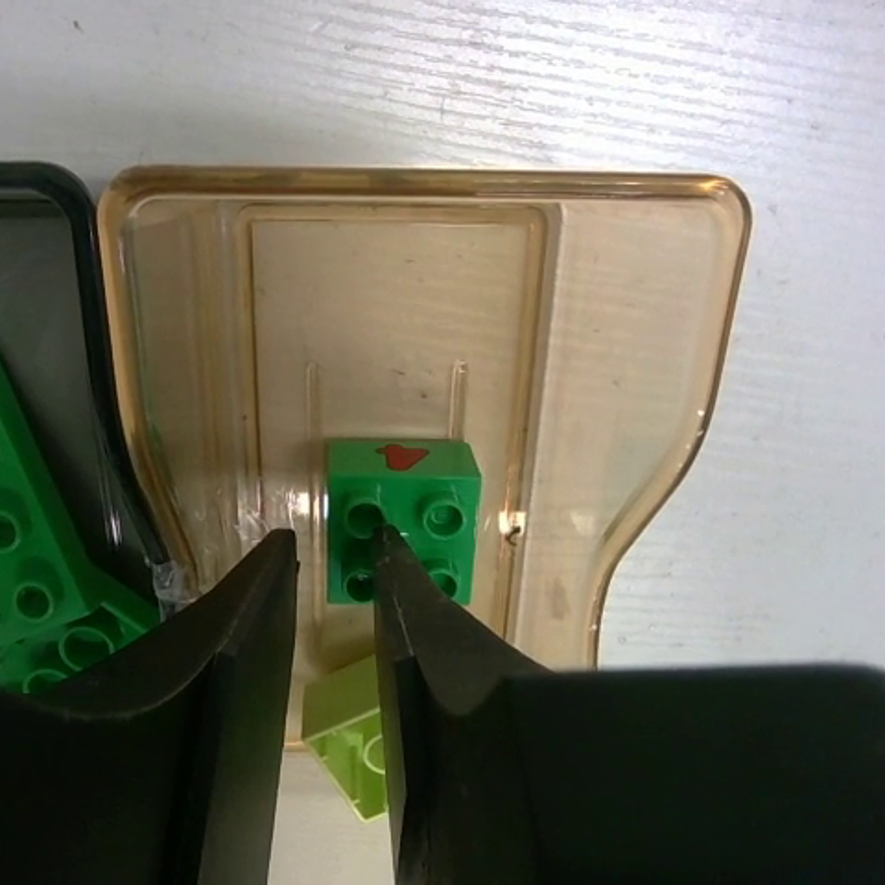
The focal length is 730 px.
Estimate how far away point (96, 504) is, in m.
0.17
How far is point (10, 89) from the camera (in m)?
0.14
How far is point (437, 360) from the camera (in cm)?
16.2
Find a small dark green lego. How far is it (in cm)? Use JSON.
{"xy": [419, 487], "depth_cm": 14.7}
